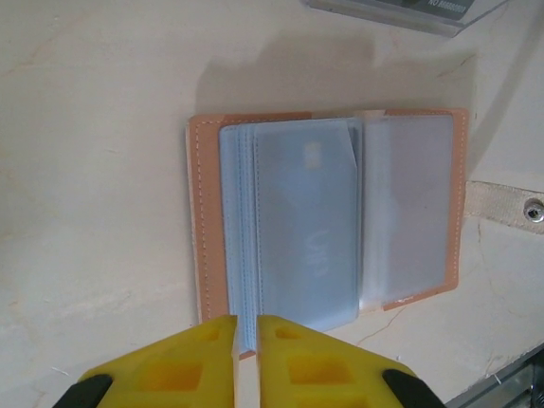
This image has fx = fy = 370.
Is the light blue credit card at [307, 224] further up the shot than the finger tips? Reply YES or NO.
YES.
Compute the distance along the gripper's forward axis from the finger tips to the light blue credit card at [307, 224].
66 mm.
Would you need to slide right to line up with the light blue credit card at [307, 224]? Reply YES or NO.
YES.
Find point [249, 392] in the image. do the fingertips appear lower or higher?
Higher.
